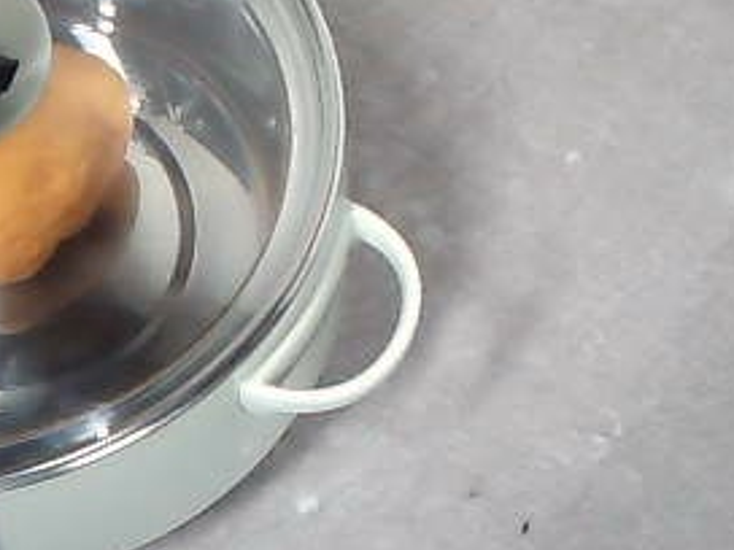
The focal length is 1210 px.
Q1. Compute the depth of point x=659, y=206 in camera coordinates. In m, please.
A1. The camera is 0.531 m from point x=659, y=206.

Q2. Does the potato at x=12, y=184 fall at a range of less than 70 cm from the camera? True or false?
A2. True

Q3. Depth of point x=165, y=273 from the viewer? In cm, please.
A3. I'd say 47.4 cm.

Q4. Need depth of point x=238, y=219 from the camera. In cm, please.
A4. I'd say 47.9 cm.

